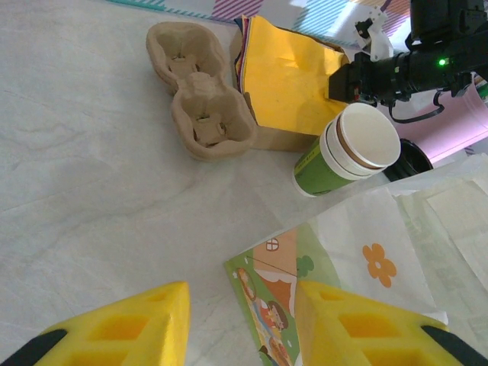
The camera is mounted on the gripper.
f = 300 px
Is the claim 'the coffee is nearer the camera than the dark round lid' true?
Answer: Yes.
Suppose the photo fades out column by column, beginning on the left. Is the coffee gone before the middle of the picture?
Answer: No.
